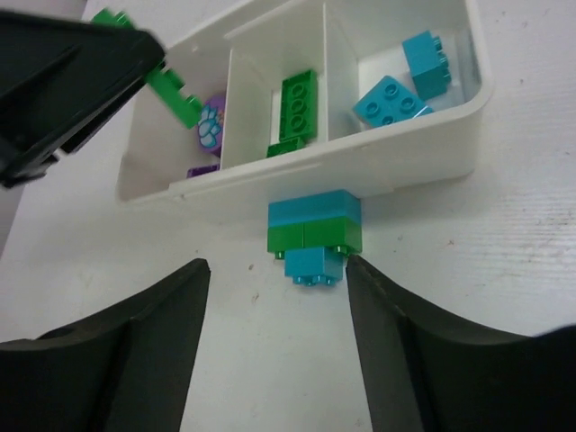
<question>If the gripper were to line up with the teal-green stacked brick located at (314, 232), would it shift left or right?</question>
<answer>Right</answer>
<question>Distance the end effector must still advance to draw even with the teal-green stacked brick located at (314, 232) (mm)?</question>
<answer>71 mm</answer>
